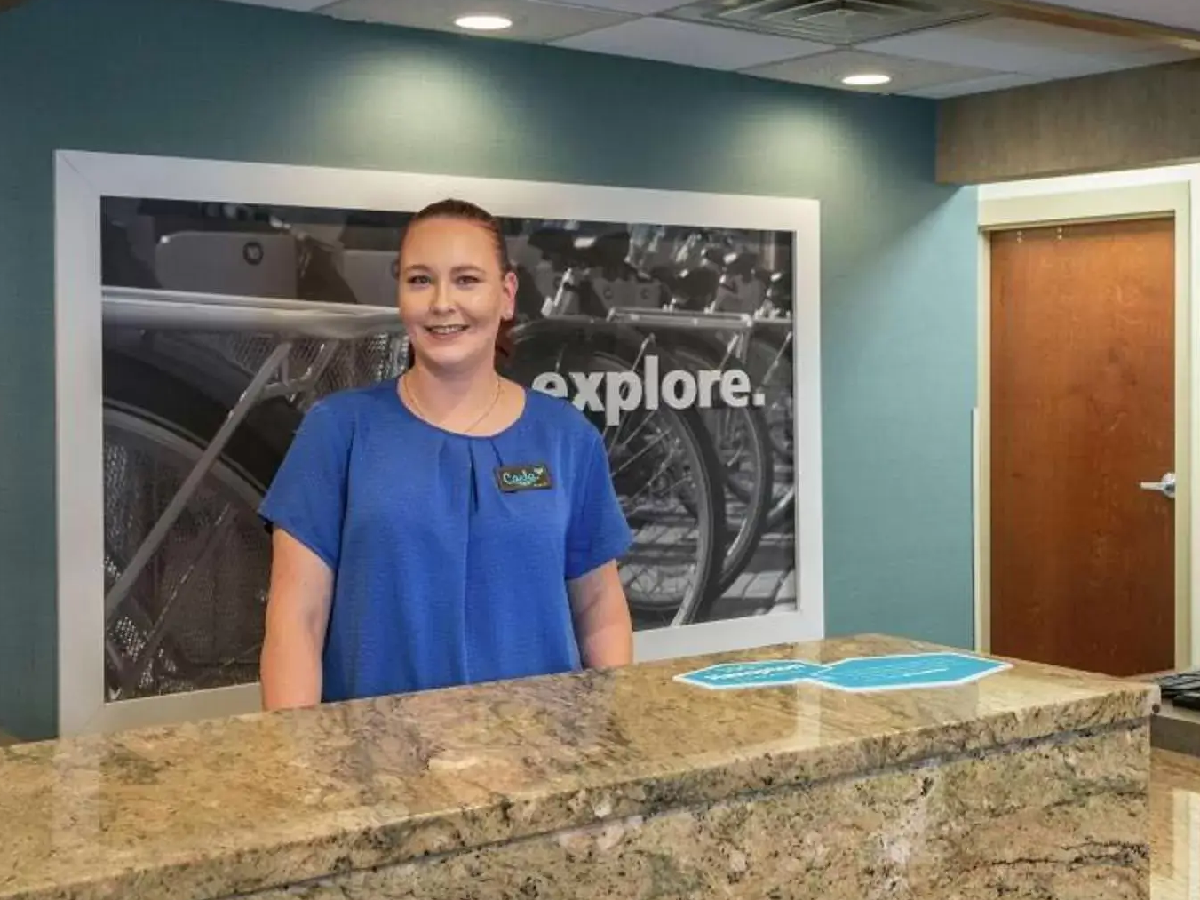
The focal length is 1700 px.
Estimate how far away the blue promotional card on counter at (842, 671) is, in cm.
164.8
